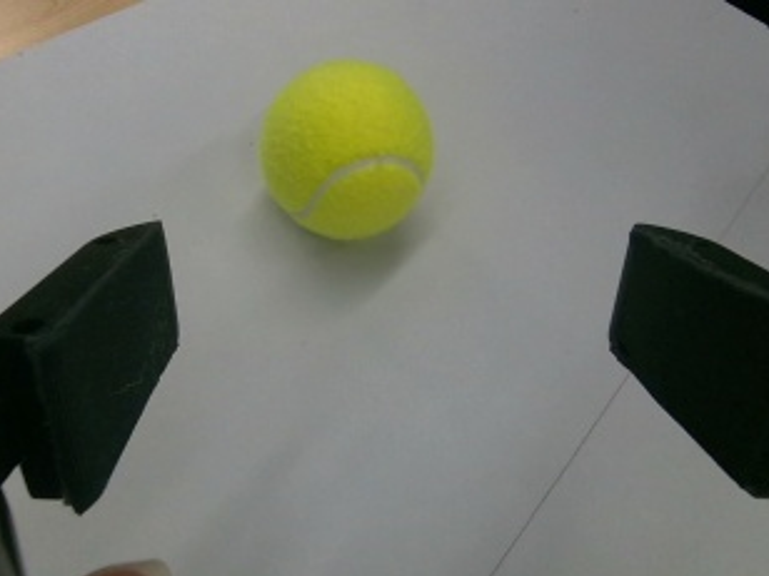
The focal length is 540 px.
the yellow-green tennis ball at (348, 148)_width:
6.2 cm
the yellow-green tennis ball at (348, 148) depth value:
18.0 cm
